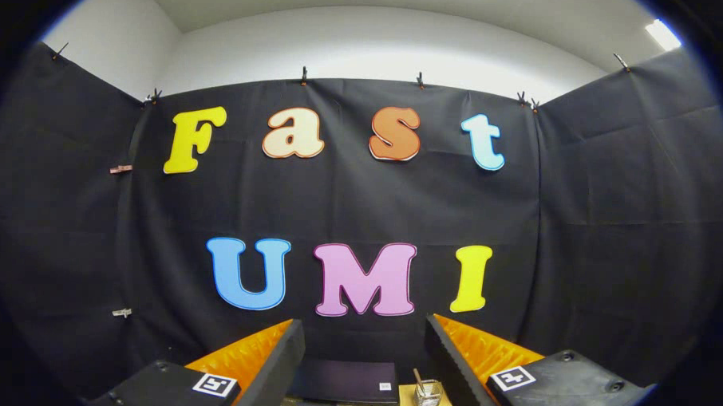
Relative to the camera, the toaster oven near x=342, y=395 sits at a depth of 573 mm.
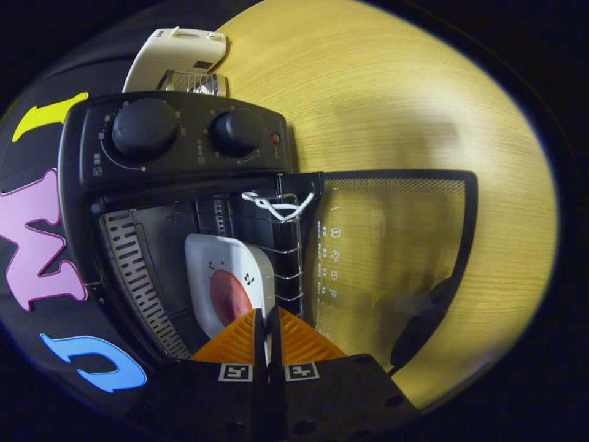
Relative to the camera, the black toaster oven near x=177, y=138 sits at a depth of 92 mm.
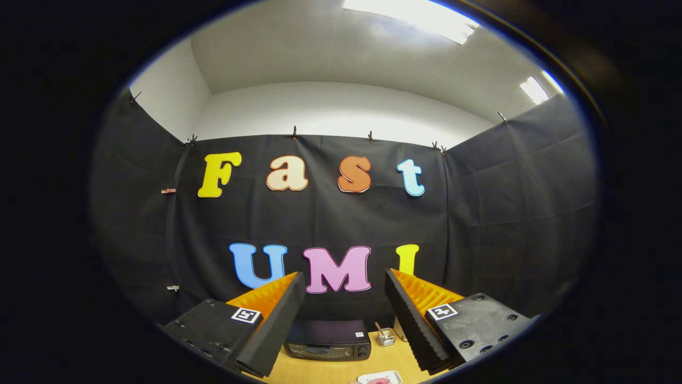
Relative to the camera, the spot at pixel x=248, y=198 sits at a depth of 837 mm.
